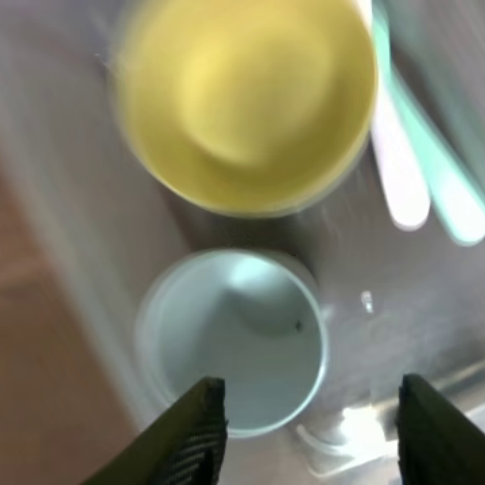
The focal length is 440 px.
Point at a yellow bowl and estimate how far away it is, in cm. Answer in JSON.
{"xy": [245, 73], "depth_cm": 23.9}
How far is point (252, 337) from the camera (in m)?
0.255
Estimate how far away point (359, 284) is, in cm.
25.7
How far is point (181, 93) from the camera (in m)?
0.229
